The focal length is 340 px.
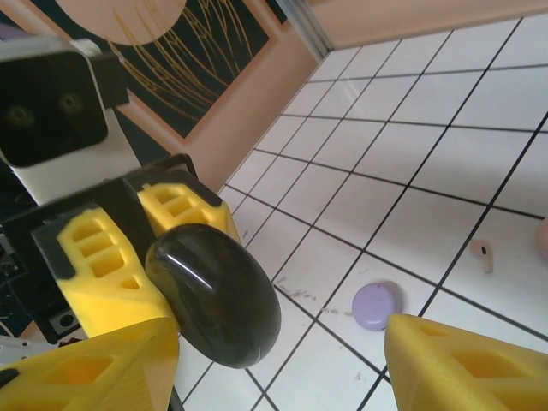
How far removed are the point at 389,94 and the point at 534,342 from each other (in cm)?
41.6

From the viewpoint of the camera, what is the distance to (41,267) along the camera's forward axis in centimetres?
14.9

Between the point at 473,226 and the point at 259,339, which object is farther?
the point at 473,226

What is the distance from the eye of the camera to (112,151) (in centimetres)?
16.8

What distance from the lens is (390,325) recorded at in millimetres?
88

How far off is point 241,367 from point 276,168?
1.820 feet

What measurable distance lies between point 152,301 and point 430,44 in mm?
629

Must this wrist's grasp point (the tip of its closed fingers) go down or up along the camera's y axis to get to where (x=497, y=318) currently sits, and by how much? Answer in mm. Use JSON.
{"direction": "down", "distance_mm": 58}

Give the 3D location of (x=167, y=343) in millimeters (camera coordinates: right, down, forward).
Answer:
(-27, 34, 85)

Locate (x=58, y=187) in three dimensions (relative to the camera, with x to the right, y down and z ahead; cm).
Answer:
(-9.8, -1.0, 15.2)

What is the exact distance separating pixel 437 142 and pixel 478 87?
0.095 metres

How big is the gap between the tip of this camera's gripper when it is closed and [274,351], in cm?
34.1

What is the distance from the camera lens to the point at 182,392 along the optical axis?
0.459 meters

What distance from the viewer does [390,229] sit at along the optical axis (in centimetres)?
40.3

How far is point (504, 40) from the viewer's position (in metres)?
0.461

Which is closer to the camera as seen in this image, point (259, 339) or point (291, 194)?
point (259, 339)

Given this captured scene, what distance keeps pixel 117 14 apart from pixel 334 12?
44.3cm

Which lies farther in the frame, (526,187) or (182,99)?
(182,99)

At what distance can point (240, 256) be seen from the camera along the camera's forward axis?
0.313ft

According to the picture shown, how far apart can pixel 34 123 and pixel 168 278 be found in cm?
8.9

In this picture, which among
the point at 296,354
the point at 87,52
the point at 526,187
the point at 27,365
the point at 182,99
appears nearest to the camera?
the point at 27,365

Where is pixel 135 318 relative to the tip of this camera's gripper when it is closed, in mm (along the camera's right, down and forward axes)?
(-45, -1, 11)

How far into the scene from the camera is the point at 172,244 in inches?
3.78

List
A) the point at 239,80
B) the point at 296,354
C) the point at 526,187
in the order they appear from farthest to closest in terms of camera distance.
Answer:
the point at 239,80 → the point at 296,354 → the point at 526,187

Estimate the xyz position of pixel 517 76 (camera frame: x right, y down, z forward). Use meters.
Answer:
(0.301, -0.163, 0.413)

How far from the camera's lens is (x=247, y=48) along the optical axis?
29.71 inches

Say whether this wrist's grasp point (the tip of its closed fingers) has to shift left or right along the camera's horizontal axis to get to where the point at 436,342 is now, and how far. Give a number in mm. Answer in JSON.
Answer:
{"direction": "right", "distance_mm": 33}
